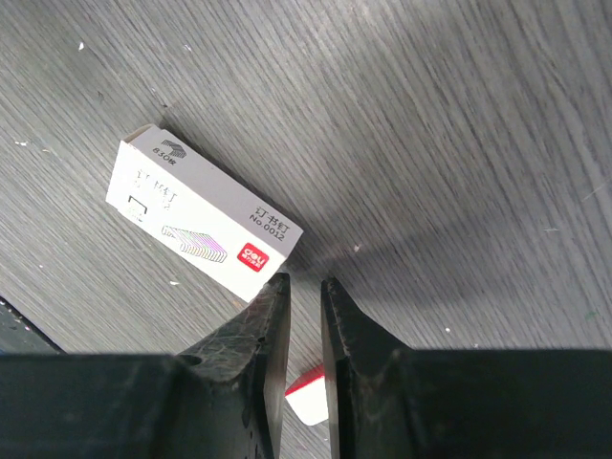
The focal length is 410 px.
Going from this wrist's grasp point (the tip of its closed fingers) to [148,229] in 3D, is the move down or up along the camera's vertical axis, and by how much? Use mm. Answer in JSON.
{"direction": "up", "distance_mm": 20}

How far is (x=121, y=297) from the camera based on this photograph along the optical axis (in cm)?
19.7

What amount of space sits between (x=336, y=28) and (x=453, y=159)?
1.74 inches

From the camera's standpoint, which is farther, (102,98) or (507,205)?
(102,98)

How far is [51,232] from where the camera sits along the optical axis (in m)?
0.184

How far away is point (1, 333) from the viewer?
10.45 inches

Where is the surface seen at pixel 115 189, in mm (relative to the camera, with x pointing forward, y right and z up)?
(131, -60, 13)

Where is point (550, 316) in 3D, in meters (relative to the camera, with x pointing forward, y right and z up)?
(0.126, 0.076, -0.027)

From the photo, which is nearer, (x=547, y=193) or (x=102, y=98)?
(x=547, y=193)

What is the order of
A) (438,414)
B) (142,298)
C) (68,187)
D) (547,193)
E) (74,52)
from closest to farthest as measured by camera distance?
(438,414) < (547,193) < (74,52) < (68,187) < (142,298)

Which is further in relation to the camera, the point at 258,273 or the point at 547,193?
the point at 258,273

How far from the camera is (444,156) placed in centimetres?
10.8

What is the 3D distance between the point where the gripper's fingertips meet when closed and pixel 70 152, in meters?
0.098

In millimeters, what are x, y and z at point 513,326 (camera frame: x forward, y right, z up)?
(133, 68, -32)

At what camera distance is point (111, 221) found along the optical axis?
166mm

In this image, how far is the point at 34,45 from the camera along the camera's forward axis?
12.9 cm

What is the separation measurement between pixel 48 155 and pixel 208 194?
76 mm

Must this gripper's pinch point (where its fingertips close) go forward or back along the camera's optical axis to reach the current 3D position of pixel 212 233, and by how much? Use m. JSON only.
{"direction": "back", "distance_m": 0.022}

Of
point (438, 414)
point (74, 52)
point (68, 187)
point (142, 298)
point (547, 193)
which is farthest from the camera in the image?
point (142, 298)

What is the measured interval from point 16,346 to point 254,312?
248mm

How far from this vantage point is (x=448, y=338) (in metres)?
0.146

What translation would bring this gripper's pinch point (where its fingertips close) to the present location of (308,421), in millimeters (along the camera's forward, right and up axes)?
(24, 2, -61)

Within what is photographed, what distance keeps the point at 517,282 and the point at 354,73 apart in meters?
0.078

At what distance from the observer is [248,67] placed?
11.1 centimetres

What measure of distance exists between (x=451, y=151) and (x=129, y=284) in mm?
151

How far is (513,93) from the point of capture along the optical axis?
9.4cm

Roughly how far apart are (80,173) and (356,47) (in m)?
0.114
